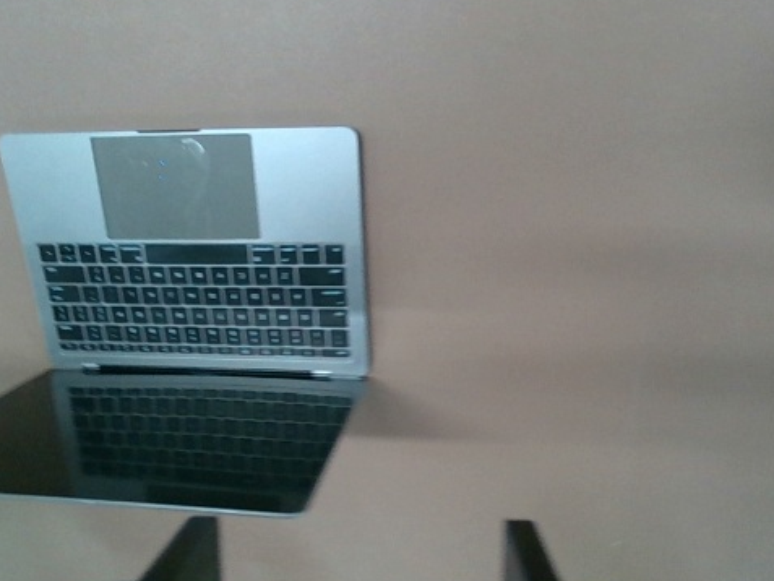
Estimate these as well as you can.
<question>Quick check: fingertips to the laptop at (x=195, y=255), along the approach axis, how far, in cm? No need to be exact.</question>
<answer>38 cm</answer>
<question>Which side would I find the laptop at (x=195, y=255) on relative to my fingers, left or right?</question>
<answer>Left</answer>
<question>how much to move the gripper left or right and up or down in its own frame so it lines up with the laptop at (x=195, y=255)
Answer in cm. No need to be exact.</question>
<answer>Left: 16 cm, then up: 7 cm</answer>
